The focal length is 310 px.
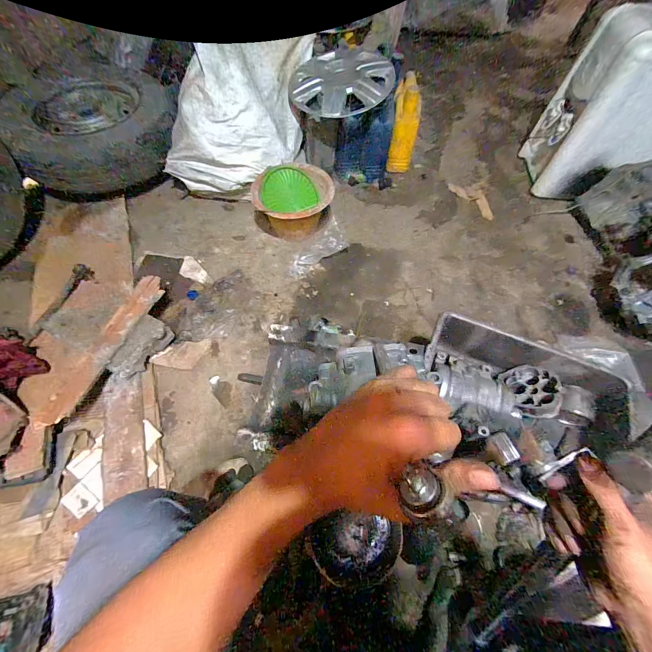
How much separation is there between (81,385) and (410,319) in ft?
2.856

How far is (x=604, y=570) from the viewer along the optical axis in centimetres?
25.9

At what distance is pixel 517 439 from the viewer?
537 millimetres

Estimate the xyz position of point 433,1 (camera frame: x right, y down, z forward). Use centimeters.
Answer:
(54.3, -163.4, 154.5)

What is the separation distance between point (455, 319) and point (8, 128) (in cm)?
140.9

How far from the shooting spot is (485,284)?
100.6 centimetres

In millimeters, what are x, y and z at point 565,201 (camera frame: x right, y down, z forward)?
(872, -454, 1116)

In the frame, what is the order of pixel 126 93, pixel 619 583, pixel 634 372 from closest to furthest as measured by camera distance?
pixel 619 583 → pixel 634 372 → pixel 126 93

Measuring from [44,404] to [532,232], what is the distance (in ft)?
5.049

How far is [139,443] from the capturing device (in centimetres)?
72.1

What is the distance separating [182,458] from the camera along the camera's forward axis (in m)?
0.733

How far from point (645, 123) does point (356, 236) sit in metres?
0.931

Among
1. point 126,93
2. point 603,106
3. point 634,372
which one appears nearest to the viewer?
point 634,372

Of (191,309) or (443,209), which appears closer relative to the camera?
(191,309)

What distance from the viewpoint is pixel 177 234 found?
105.5cm

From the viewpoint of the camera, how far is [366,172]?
119.8 cm

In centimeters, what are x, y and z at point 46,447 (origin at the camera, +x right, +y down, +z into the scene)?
(-62.8, 27.4, 68.8)

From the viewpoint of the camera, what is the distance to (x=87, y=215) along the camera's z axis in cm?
103.8

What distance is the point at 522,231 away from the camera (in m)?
1.126

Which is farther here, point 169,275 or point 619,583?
point 169,275

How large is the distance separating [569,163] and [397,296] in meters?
0.795

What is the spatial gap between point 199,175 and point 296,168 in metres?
0.341

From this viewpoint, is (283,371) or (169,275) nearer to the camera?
(283,371)
